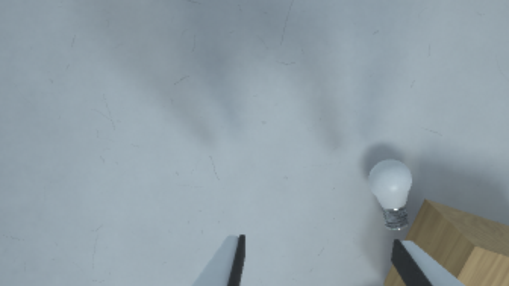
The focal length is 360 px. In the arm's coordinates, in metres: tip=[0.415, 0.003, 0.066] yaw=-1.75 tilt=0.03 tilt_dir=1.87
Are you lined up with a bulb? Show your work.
Bulb: at (391, 191)
Going straight down, the gripper lands at: (310, 195)
Gap right in the image ~ 0.037 m
Gap up in the image ~ 0.011 m
Image right, in the arm's axes = (cos(yaw), sin(yaw)) = (cos(-1.75), sin(-1.75)) = (-0.178, -0.984)
Image up, in the arm's axes = (-sin(yaw), cos(yaw)) = (0.984, -0.178)
Move = gap right * image right + gap up * image up = 0.037 * (-0.178, -0.984) + 0.011 * (0.984, -0.178) = (0.004, -0.038) m
Goal = tip + move = (0.415, 0.003) + (0.004, -0.038) = (0.419, -0.035) m
Distance to move = sqrt(0.004**2 + (-0.038)**2) = 0.038 m
Lined up (within 0.02 m)? 0.038 >= 0.02, so no
